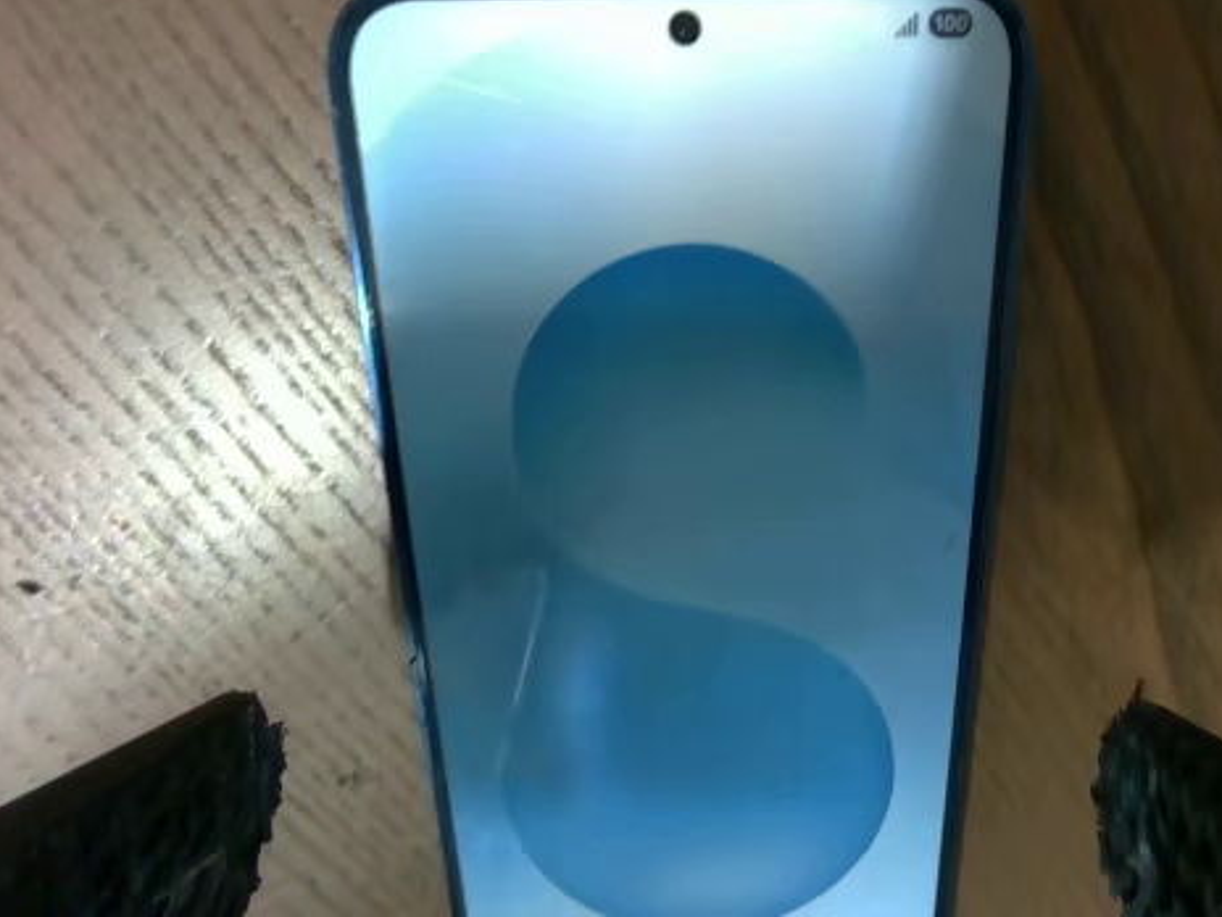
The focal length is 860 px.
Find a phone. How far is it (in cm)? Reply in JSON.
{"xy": [686, 164], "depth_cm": 9.6}
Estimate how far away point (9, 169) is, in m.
0.100
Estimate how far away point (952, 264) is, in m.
0.102
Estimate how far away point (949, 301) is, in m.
0.103
